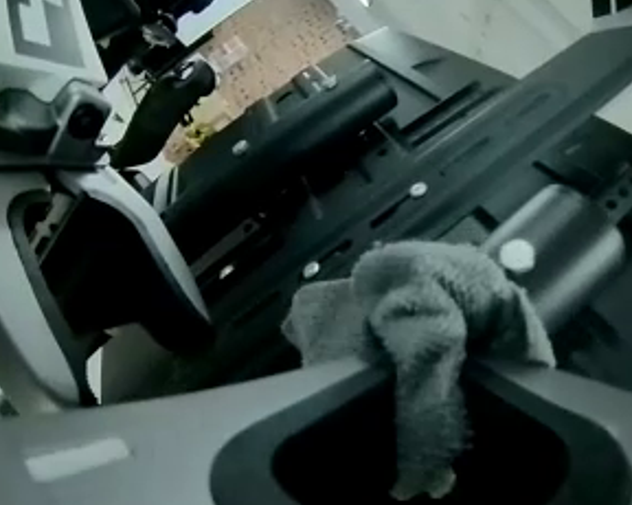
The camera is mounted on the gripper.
closer one (the cloth at (409,317), the point at (328,205)) - the cloth at (409,317)
closer one (the point at (266,71), the point at (538,95)) - the point at (538,95)
closer one (the point at (356,301), the point at (277,389)) - the point at (277,389)
the point at (512,251) depth estimate - 4.2 inches
the point at (464,288) distance to camera - 3.7 inches
